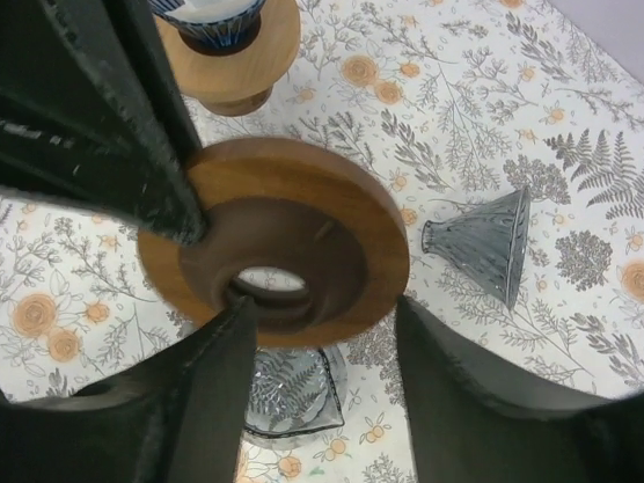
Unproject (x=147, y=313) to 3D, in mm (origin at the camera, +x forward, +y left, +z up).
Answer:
(415, 159, -66)

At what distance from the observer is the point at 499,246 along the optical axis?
353mm

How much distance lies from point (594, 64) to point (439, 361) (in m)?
0.557

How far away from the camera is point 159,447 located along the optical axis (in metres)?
0.063

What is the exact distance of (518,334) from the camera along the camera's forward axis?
41.7 centimetres

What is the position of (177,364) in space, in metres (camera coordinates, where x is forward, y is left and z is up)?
(0.088, 0.028, -0.024)

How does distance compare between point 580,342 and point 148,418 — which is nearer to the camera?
point 148,418

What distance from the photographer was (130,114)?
11.6 cm

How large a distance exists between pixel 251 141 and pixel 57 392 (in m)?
0.365

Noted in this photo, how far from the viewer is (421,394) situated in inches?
4.08

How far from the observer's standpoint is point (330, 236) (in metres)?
0.153

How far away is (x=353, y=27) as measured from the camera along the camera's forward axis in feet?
1.693

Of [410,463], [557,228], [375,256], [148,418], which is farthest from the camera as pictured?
[557,228]

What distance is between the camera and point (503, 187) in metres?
0.462

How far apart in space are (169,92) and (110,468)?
4.38 inches

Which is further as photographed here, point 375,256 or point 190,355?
point 375,256

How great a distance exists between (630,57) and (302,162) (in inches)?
21.07

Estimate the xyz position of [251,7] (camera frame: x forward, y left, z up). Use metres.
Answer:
(0.280, 0.043, 0.143)

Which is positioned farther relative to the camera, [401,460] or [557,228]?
[557,228]

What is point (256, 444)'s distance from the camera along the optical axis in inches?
14.94

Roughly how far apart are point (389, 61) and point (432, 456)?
1.575 ft

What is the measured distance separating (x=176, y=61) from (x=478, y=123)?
0.314 m

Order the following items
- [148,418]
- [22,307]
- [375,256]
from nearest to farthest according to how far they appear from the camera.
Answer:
[148,418] → [375,256] → [22,307]
